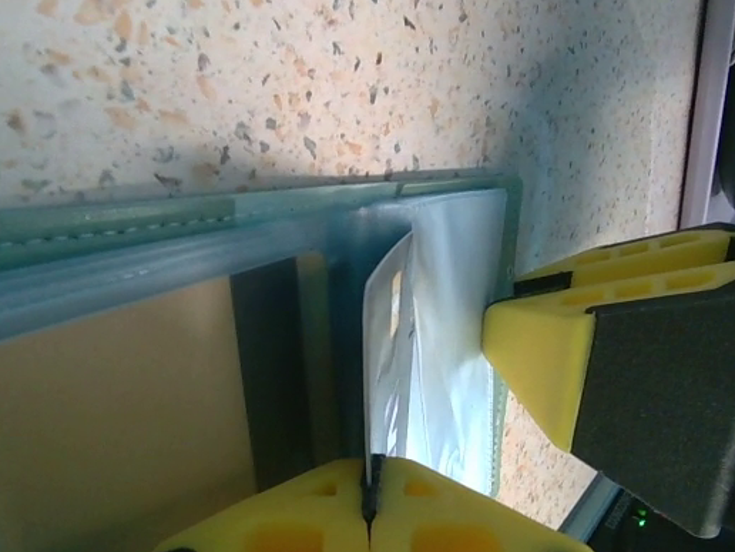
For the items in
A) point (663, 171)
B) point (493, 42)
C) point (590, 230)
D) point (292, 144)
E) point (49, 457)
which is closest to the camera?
point (49, 457)

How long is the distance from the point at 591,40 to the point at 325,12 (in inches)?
5.03

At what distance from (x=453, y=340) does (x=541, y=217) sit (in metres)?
0.064

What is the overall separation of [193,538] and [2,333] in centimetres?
3.4

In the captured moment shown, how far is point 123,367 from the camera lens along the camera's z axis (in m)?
0.080

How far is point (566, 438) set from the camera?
13.4 centimetres

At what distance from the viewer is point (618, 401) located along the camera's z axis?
0.407ft

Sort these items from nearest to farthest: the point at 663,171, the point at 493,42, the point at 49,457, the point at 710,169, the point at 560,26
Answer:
the point at 49,457, the point at 493,42, the point at 560,26, the point at 663,171, the point at 710,169

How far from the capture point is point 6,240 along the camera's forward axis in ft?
0.215

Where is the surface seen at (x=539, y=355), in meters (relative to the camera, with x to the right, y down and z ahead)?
(0.042, 0.020, 0.136)

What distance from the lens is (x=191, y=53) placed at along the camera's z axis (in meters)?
0.080

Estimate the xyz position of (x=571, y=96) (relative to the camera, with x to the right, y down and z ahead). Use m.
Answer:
(0.068, -0.059, 0.184)

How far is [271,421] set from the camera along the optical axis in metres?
0.104

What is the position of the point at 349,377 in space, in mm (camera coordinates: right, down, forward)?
(-4, 22, 119)

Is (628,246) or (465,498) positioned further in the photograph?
(628,246)

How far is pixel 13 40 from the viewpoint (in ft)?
0.206

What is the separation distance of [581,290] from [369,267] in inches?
2.39

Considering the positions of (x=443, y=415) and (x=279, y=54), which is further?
(x=443, y=415)

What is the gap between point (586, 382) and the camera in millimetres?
127

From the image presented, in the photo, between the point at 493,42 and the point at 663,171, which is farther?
the point at 663,171

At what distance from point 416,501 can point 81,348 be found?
5.0 cm

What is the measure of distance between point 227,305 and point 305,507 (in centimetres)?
3.6

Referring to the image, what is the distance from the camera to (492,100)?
146 millimetres
